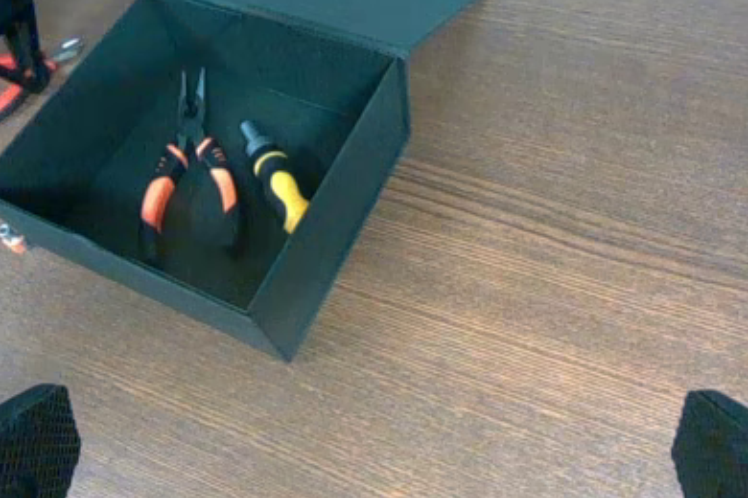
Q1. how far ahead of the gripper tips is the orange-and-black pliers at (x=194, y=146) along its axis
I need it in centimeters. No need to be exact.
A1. 35 centimeters.

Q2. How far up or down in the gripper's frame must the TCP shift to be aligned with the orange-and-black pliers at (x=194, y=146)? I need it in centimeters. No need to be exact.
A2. Down by 8 centimeters.

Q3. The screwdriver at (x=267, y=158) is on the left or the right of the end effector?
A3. Left.

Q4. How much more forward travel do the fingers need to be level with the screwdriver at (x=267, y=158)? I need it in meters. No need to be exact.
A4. 0.32 meters.

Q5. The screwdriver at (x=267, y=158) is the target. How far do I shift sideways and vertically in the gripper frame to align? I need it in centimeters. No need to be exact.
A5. Left by 7 centimeters; down by 8 centimeters.

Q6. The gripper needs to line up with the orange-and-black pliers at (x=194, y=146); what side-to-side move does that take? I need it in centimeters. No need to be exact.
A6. Left by 13 centimeters.

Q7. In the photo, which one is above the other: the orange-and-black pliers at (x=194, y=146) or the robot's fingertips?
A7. The orange-and-black pliers at (x=194, y=146).

